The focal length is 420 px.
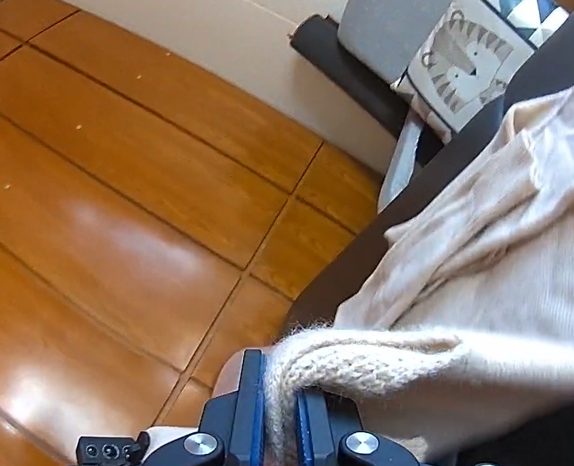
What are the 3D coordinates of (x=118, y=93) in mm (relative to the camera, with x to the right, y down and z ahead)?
(-668, -567, 1504)

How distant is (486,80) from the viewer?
33.72 inches

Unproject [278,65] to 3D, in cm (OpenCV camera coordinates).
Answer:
(-2.9, -68.1, 159.6)

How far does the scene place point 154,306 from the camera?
116.2 centimetres

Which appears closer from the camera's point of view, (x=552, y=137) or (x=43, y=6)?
(x=552, y=137)

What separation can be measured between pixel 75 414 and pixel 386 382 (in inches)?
43.20

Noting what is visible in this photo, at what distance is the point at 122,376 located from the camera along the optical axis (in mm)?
1025

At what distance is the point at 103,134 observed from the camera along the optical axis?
1.385 metres

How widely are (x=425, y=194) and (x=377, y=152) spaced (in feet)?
3.683

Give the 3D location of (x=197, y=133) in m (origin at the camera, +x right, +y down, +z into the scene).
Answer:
(-0.338, -0.382, 1.536)

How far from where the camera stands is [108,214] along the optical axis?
4.085ft

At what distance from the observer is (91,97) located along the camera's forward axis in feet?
4.763

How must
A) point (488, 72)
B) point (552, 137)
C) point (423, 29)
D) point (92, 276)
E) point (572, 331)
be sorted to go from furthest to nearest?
point (92, 276) → point (423, 29) → point (488, 72) → point (552, 137) → point (572, 331)

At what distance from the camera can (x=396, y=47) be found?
3.582 feet

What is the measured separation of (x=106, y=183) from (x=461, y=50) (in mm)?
1141

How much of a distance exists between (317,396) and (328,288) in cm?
80.1

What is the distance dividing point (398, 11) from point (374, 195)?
829mm

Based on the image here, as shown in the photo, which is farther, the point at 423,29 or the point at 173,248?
the point at 173,248

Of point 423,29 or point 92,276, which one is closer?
point 423,29

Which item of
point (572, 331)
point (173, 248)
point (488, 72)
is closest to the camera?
point (572, 331)

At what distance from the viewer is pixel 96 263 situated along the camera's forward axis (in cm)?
115.5

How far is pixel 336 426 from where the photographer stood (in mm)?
90

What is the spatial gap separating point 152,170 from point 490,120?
3.753 feet
